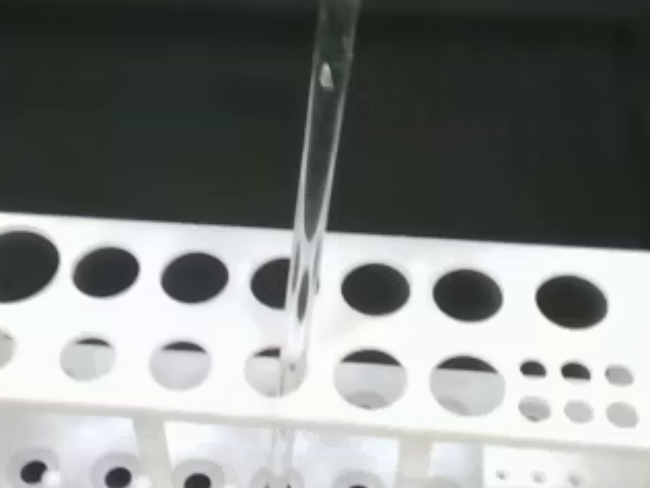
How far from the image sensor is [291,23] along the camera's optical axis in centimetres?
58.9

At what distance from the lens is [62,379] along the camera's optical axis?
1.208 feet

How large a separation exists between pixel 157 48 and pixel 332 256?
0.22 meters

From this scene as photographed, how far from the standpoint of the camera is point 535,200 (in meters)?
0.53

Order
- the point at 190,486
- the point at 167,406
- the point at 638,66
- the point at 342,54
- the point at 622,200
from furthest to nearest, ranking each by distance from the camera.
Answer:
the point at 638,66 → the point at 622,200 → the point at 190,486 → the point at 167,406 → the point at 342,54

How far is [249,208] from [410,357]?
16.4cm

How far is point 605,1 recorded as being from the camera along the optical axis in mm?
601

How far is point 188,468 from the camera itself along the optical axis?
44.5cm

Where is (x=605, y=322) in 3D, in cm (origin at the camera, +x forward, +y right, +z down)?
(38.6, 8.4, 2.4)

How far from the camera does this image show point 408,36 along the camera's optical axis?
1.921 feet

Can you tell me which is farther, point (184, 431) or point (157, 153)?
point (157, 153)

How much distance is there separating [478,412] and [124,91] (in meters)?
0.22

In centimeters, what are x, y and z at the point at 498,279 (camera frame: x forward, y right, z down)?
(39.4, 5.4, 1.1)

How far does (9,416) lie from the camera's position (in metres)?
0.45

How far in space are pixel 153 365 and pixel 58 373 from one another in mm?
29

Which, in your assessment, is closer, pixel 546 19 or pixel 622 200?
pixel 622 200

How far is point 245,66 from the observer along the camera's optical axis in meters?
0.57

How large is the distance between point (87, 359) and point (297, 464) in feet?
0.32

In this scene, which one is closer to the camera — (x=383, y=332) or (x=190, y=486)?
(x=383, y=332)

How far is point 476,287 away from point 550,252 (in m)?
0.06

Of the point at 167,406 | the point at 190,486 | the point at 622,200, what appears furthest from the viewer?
the point at 622,200

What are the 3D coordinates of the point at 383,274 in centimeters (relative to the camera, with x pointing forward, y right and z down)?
(42.0, 1.9, 1.0)

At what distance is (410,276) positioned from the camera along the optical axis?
394mm
